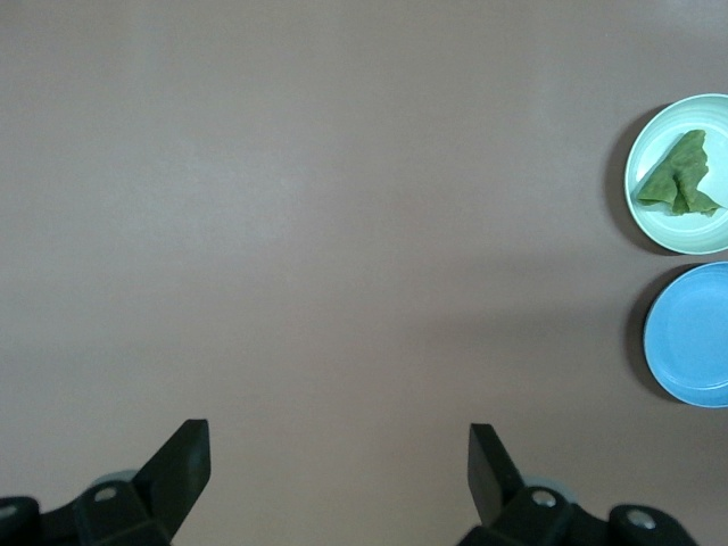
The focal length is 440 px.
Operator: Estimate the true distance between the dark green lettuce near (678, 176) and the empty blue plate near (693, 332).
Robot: About 21.1 centimeters
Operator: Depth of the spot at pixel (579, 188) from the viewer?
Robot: About 57.9 centimeters
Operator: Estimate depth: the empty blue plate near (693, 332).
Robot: About 59.2 centimeters
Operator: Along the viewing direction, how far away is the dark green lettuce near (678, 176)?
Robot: About 56.0 centimeters
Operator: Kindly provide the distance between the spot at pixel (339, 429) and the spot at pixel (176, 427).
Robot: About 22.6 centimeters
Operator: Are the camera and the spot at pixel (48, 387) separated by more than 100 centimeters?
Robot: Nope
